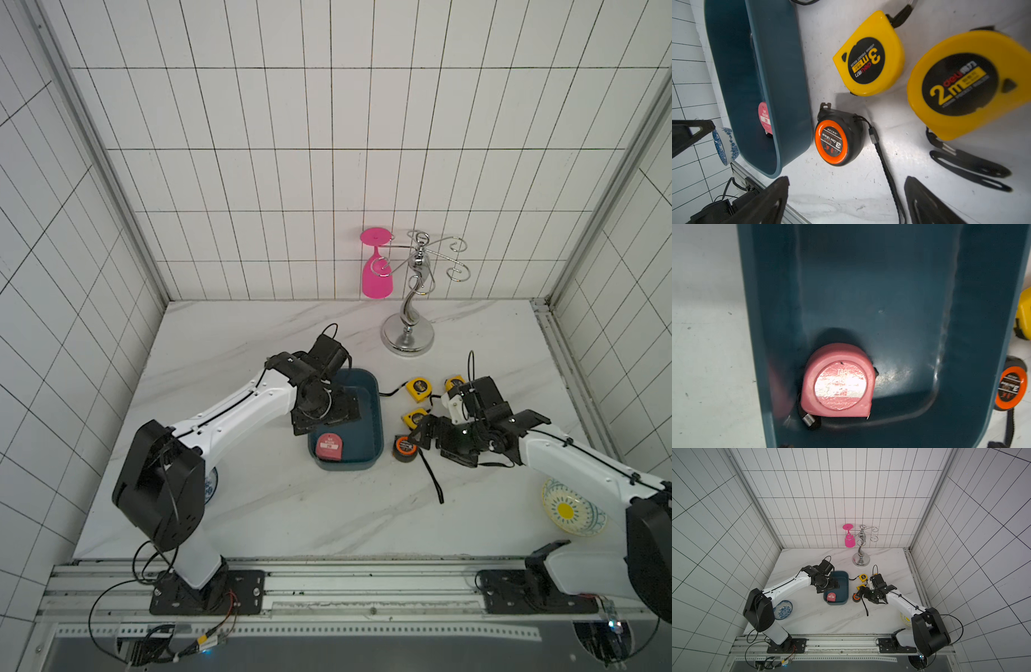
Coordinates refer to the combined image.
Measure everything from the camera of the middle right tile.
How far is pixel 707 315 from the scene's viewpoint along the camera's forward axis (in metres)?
0.16

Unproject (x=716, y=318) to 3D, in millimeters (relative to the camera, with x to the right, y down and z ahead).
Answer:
(-94, -12, 162)

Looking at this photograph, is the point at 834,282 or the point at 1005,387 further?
the point at 1005,387

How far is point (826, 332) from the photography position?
0.17 meters

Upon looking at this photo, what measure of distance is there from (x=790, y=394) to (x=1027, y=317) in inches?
8.97

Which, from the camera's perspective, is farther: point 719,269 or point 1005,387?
point 1005,387

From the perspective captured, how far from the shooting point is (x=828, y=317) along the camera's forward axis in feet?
0.56

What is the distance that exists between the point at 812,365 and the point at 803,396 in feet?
0.08

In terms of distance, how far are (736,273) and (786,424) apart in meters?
0.11

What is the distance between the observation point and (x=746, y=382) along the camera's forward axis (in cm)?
18.0

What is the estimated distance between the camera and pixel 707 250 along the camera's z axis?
14.9cm

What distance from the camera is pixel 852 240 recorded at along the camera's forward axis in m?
0.16

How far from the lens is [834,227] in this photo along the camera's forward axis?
15.2 centimetres

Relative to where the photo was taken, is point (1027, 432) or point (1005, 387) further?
point (1027, 432)

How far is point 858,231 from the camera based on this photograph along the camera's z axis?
155 mm

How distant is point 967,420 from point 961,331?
0.07 metres

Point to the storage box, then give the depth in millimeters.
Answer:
(1002, 281), 130 millimeters

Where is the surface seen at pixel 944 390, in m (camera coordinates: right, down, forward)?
(0.095, 0.052, 0.193)
